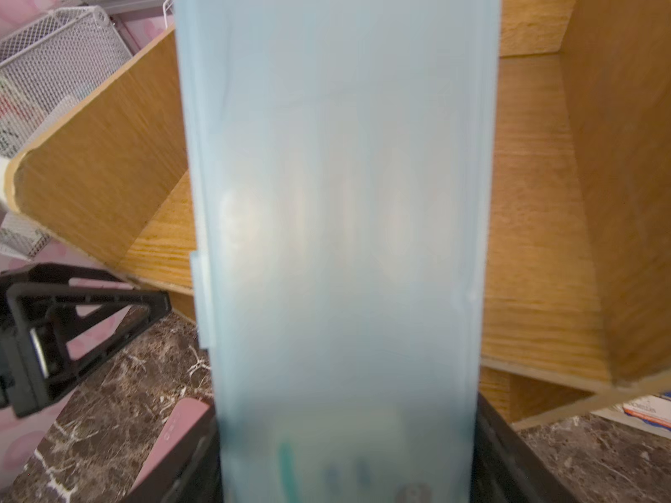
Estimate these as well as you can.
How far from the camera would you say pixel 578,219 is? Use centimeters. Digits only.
15.1

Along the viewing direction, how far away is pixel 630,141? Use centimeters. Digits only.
12.1

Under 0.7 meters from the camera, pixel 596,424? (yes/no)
Yes.

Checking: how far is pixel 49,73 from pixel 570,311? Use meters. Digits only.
0.678

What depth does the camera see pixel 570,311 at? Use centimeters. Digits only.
12.9

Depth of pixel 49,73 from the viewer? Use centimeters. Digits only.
43.1

